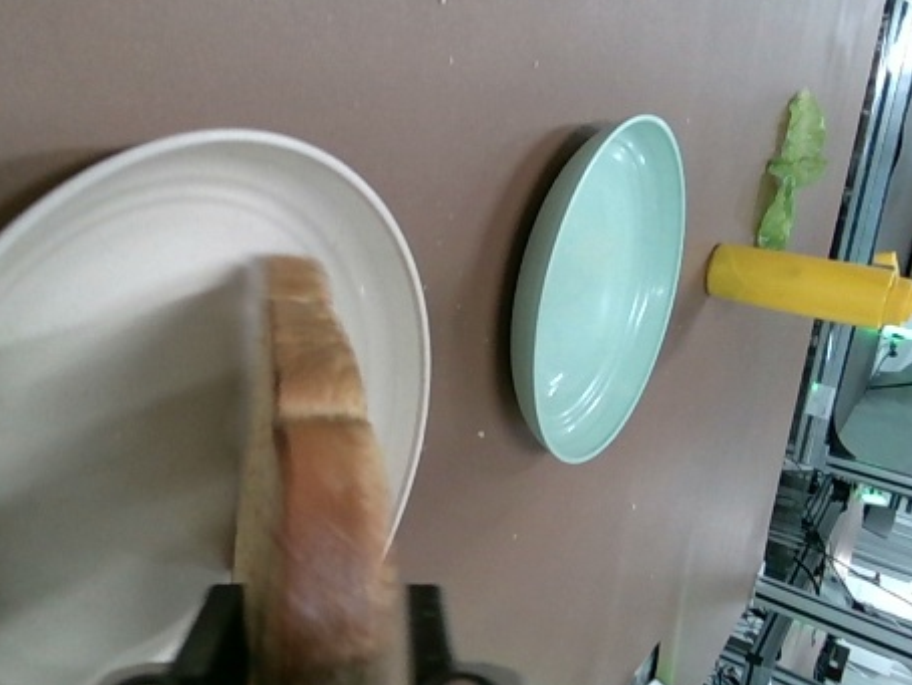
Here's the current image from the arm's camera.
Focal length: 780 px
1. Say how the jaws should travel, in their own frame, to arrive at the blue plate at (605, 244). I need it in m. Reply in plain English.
It's 0.149 metres to the right, 0.089 metres up and 0.315 metres forward in the gripper's frame.
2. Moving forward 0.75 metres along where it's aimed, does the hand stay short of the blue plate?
no
